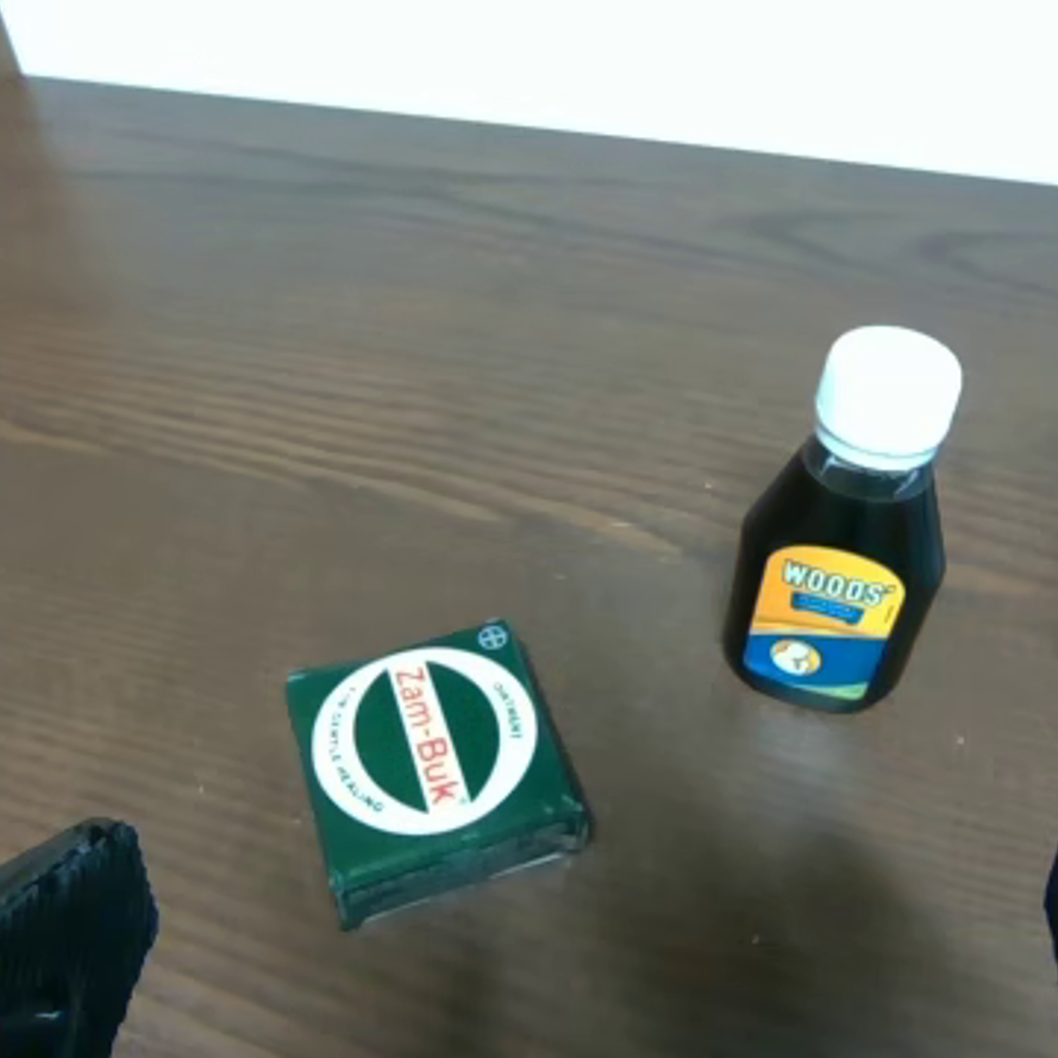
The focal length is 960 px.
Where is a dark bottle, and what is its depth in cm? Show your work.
Position in the image: (841, 530)
Edge pixels: (768, 489), (941, 546)
Apparent span = √((941 - 768)² + (546 - 489)²) = 182 px
Real span ≈ 4.6 cm
Depth = focal length × real span / apparent span = 960 × 4.6 / 182 = 24.3 cm
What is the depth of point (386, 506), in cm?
34.2
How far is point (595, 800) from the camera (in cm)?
25.8
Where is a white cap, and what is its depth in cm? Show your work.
Position in the image: (894, 371)
Edge pixels: (870, 468), (904, 331)
Apparent span = √((904 - 870)² + (468 - 331)²) = 141 px
Real span ≈ 3.3 cm
Depth = focal length × real span / apparent span = 960 × 3.3 / 141 = 22.5 cm
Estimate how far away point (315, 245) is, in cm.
48.3
